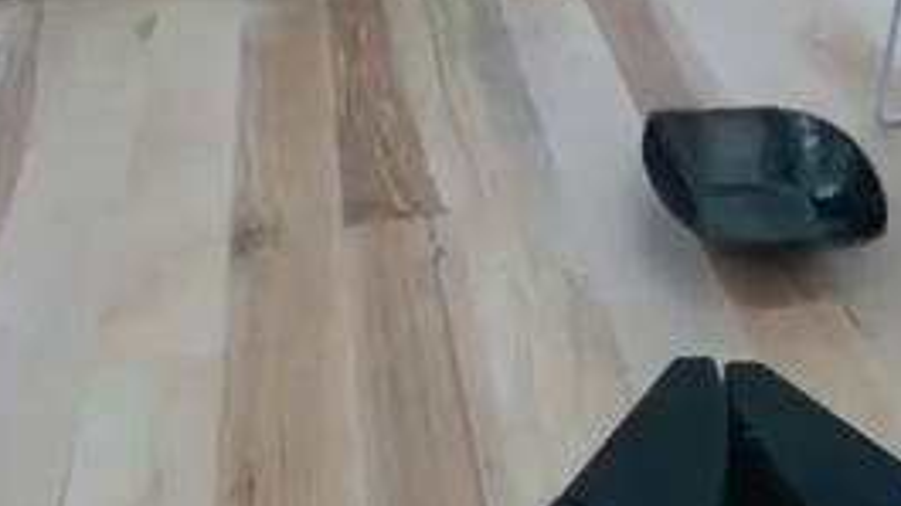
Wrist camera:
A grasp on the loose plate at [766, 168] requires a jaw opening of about 9 centimeters.
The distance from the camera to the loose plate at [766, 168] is 41 centimeters.
